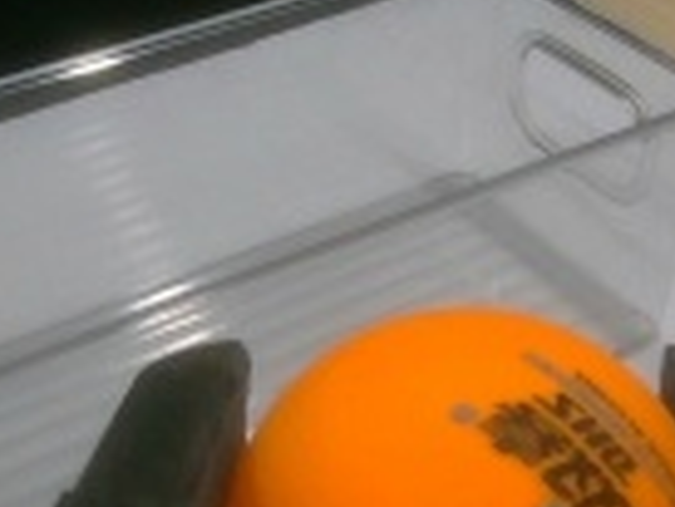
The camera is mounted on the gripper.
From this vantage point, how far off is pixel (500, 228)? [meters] 0.226 m.
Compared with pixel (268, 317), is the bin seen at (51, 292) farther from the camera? Yes.
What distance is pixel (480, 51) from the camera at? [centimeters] 31.6 cm.
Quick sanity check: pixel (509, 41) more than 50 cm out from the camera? No.
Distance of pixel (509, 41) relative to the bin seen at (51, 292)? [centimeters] 14.4 cm.
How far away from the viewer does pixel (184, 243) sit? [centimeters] 30.6 cm.
